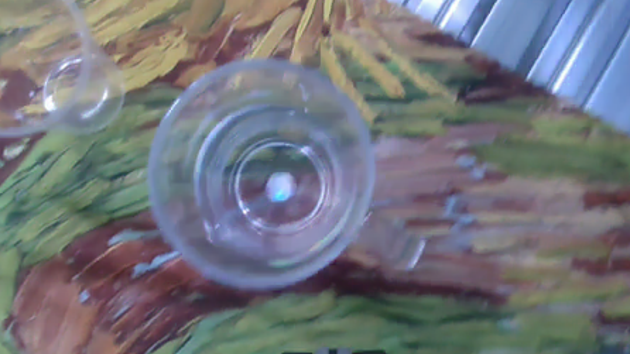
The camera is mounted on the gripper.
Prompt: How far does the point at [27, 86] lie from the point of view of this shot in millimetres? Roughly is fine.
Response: 392

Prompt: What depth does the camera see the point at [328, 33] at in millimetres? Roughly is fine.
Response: 392

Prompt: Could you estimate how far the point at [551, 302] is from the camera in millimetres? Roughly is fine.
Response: 379

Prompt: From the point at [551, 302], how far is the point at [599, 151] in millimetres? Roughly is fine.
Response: 97

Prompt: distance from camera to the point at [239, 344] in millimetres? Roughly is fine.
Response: 381

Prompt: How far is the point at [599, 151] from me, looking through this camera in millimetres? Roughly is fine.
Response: 385

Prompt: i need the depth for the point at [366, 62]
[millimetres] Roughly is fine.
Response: 391

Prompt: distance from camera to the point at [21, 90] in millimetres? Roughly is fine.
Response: 392

